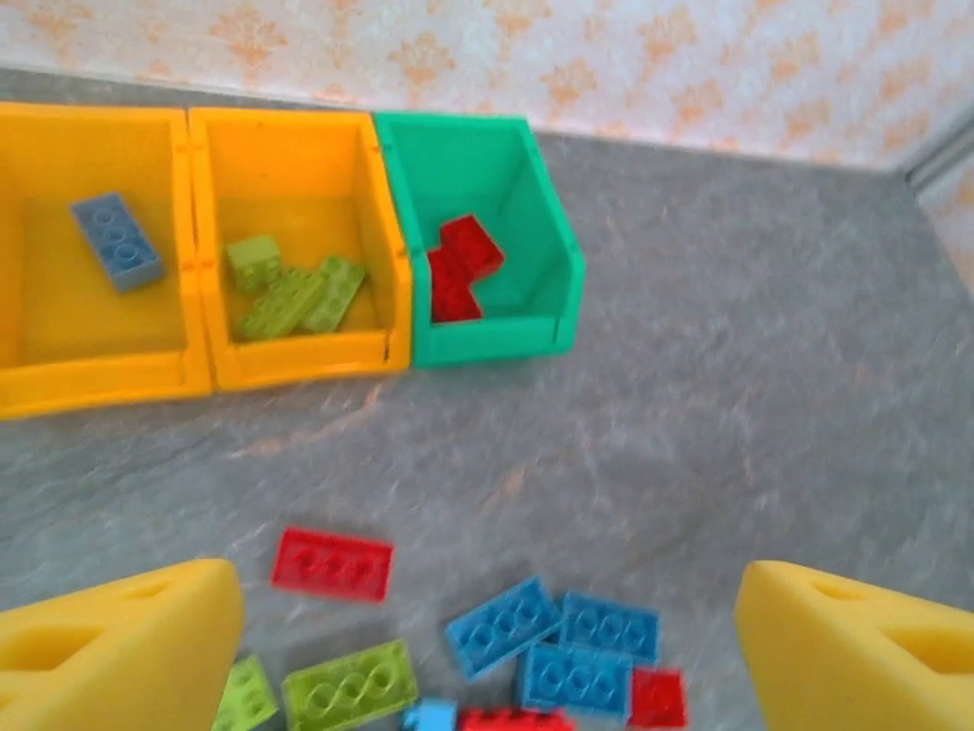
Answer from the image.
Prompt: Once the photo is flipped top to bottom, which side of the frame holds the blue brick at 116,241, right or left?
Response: left

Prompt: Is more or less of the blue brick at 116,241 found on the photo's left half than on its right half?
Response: more

